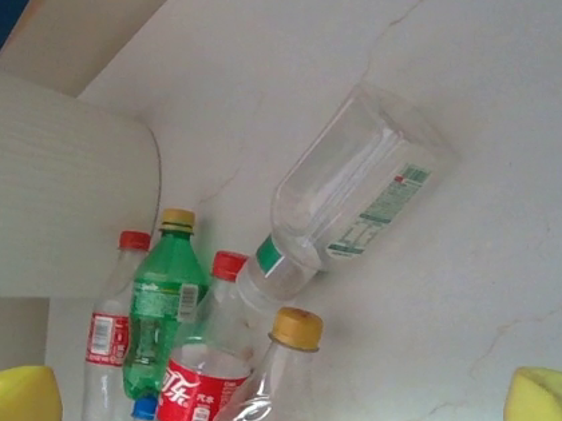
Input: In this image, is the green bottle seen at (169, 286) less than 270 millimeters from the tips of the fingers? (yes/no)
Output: No.
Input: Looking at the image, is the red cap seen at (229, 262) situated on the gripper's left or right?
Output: Left.
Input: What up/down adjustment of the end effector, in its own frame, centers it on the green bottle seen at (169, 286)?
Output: Down by 183 millimeters.
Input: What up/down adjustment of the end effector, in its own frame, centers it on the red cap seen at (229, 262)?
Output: Down by 136 millimeters.
